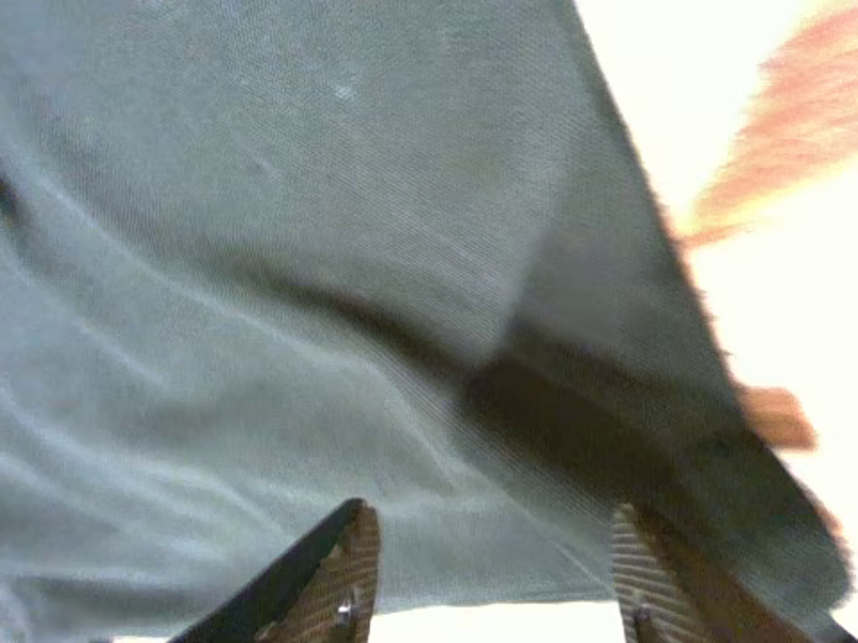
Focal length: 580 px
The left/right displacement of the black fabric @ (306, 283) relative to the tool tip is 2.0 inches left.
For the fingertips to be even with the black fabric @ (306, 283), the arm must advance 2.9 inches.
